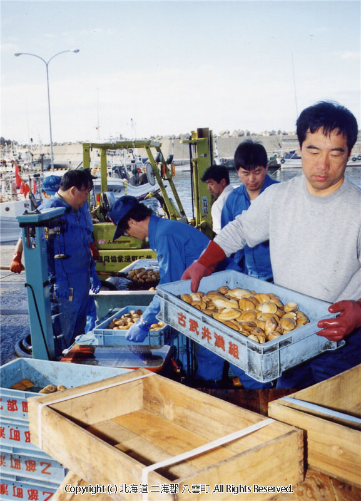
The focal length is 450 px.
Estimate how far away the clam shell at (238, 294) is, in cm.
243.4
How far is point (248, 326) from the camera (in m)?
2.055
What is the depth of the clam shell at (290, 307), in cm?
218.9
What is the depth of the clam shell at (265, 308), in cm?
219.5
